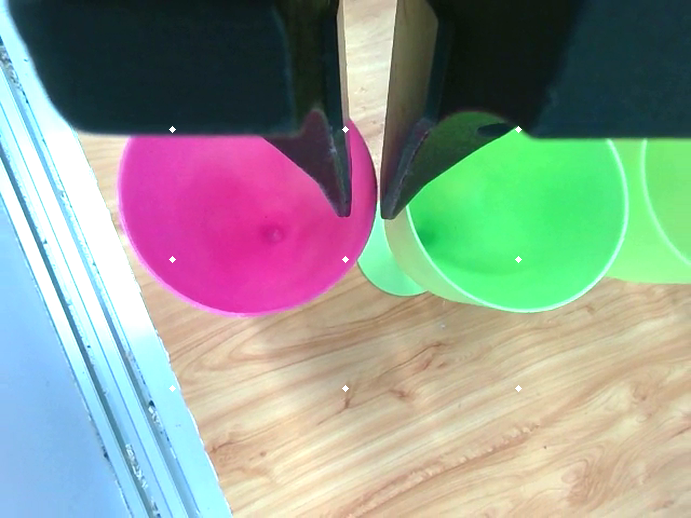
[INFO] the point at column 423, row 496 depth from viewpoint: 0.30 m
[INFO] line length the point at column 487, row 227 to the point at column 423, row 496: 0.20 m
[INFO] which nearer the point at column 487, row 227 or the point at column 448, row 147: The point at column 448, row 147
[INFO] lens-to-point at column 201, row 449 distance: 0.29 m
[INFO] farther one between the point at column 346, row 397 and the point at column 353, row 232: The point at column 346, row 397
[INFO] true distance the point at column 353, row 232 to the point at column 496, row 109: 0.12 m
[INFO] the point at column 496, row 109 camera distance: 0.04 m
